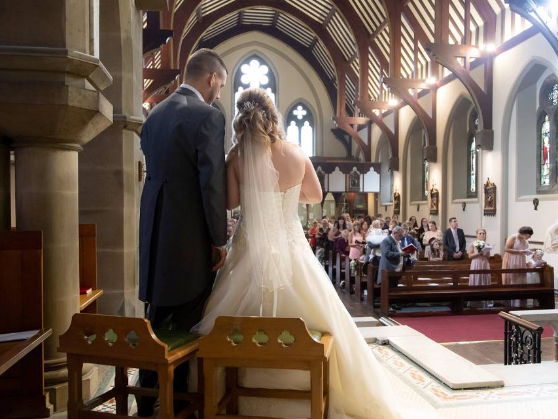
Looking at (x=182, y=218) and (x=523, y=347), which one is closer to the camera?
(x=182, y=218)

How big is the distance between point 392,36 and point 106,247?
10.3 metres

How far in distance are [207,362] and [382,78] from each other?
11643 mm

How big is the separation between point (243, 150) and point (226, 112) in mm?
18667

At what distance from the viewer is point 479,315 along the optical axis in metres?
7.42

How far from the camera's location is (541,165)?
10.7 meters

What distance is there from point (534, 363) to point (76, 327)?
11.3 feet

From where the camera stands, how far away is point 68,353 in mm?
2026

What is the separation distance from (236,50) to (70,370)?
67.7 ft

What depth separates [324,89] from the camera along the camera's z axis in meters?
22.0

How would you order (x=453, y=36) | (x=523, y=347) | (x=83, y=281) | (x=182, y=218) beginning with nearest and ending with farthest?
(x=182, y=218)
(x=83, y=281)
(x=523, y=347)
(x=453, y=36)

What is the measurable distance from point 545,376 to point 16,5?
350 centimetres

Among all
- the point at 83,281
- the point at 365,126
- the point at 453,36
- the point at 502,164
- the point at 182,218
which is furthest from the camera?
the point at 365,126

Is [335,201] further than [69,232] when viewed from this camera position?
Yes

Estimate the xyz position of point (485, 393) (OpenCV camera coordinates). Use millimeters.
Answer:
(1115, 994, 2932)

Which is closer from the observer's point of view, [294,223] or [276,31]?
[294,223]

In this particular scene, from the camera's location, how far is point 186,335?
2194 millimetres

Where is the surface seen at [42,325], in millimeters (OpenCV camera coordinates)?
(-1045, 511, 2365)

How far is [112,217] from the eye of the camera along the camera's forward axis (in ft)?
13.6

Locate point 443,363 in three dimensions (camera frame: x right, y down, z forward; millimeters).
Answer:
(1002, 937, 3313)

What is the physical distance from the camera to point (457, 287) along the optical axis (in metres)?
7.46

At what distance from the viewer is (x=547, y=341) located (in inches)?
230

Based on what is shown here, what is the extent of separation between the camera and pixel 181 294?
2360 mm
